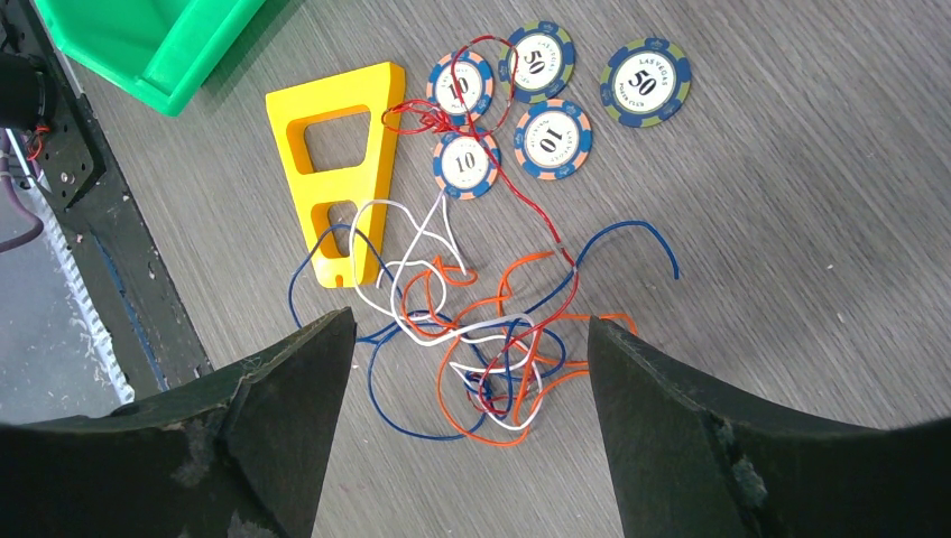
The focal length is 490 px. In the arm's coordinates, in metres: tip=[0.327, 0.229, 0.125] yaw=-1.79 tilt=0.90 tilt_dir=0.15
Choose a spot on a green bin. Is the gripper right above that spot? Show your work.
Green bin: at (97, 30)
Spot straight below the gripper: (560, 291)
Error right in the image ~ -0.288 m
Error up in the image ~ 0.158 m
Image right, in the arm's axes = (cos(yaw), sin(yaw)) = (cos(-1.79), sin(-1.79)) = (-0.217, -0.976)
Image up, in the arm's axes = (-sin(yaw), cos(yaw)) = (0.976, -0.217)
Move = error right * image right + error up * image up = -0.288 * (-0.217, -0.976) + 0.158 * (0.976, -0.217) = (0.217, 0.247) m
Goal = tip + move = (0.327, 0.229) + (0.217, 0.247) = (0.544, 0.476) m
Distance to move = sqrt(0.217**2 + 0.247**2) = 0.329 m
Lined up (within 0.02 m)? 0.329 >= 0.02, so no
